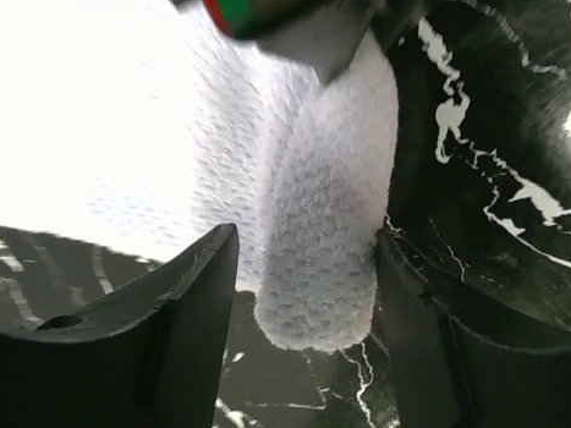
Left or right of the gripper: the towel at (124, 129)?
A. right
B. left
-> B
What is the projected distance from the fingertips to the towel at (124, 129) along the approach direction?
A. 0.118 m
B. 0.055 m
-> B
